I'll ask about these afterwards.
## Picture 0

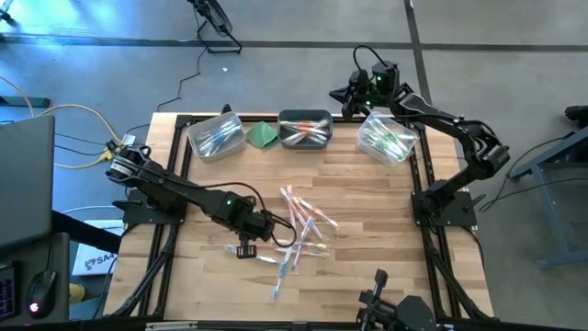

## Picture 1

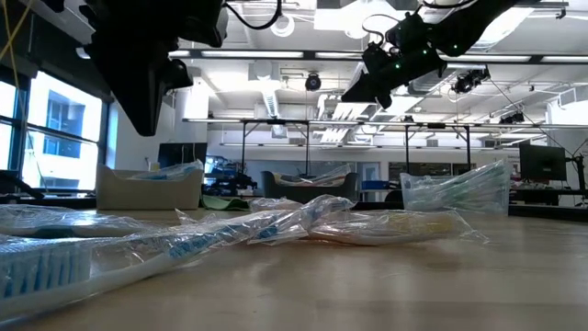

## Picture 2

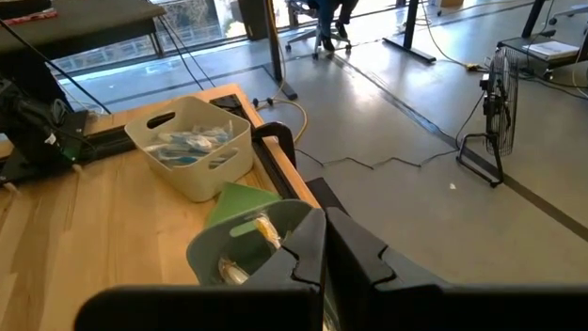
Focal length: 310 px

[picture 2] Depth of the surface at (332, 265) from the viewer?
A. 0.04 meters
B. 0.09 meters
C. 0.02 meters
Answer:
B
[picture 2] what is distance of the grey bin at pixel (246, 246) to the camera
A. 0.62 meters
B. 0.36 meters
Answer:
B
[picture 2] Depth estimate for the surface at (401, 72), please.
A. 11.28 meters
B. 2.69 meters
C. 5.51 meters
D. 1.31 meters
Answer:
B
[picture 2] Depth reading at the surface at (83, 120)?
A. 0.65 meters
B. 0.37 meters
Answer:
A
